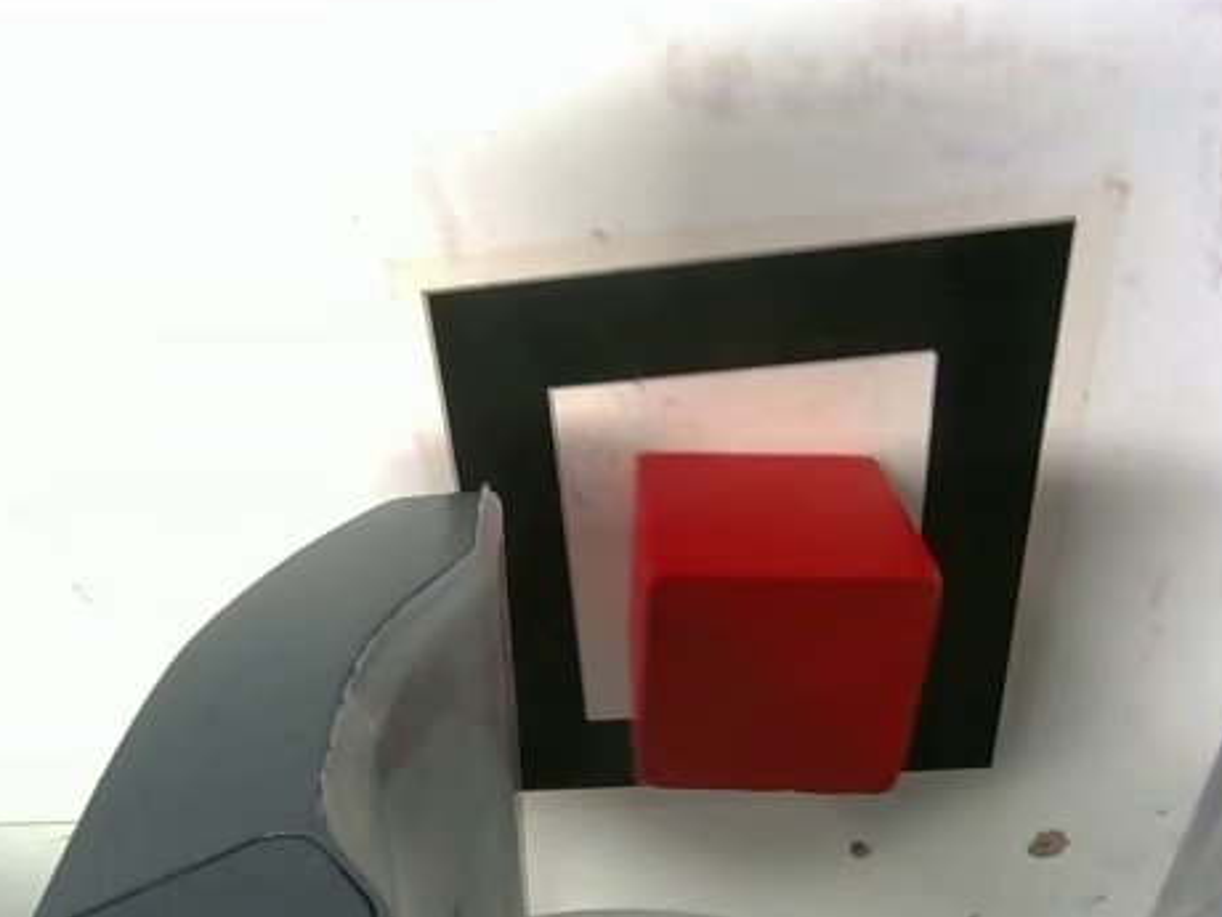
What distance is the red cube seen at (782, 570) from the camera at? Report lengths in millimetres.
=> 143 mm
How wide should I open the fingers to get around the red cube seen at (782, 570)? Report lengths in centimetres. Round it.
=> 4 cm
